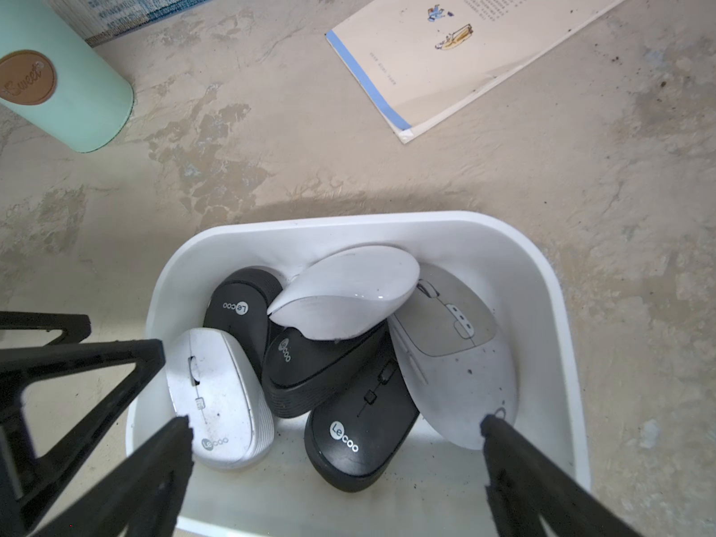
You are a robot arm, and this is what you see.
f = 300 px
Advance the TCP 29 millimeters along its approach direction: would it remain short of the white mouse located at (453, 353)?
Yep
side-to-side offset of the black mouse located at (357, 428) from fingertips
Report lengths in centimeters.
1.2 to the right
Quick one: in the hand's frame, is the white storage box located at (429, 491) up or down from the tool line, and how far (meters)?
0.123 down
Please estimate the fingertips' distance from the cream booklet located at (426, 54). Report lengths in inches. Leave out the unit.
12.5
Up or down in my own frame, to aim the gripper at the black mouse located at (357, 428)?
down
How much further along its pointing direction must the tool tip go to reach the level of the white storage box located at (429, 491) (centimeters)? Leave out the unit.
5.3
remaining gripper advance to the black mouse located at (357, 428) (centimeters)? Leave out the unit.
6.4
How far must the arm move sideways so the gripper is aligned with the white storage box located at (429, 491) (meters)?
0.060 to the right
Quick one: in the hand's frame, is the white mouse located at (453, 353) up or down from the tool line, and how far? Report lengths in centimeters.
2.9 down
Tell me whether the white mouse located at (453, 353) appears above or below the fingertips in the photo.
Above
